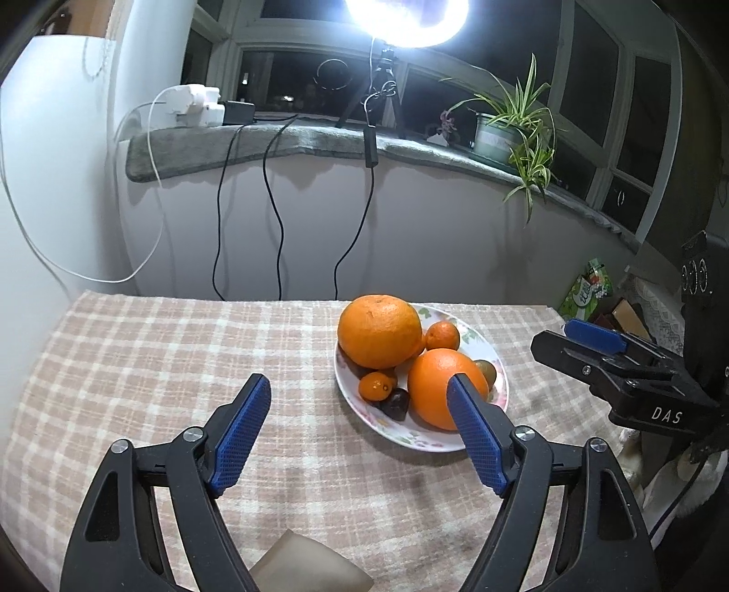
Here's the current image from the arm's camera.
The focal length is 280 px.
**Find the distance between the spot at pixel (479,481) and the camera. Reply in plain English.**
The spot at pixel (479,481) sits about 19.3 cm away.

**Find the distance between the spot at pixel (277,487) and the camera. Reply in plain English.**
The spot at pixel (277,487) sits about 17.1 cm away.

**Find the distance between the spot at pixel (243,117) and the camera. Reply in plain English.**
The spot at pixel (243,117) sits about 36.7 cm away.

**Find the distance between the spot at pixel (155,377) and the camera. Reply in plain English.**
The spot at pixel (155,377) sits about 21.5 cm away.

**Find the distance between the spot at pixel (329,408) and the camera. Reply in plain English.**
The spot at pixel (329,408) sits about 23.8 cm away.

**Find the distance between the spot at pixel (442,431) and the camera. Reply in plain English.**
The spot at pixel (442,431) sits about 21.4 cm away.

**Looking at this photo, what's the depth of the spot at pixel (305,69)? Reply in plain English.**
Looks like 83.9 cm.

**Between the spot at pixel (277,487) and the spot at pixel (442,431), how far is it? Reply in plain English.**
They're about 14.2 cm apart.

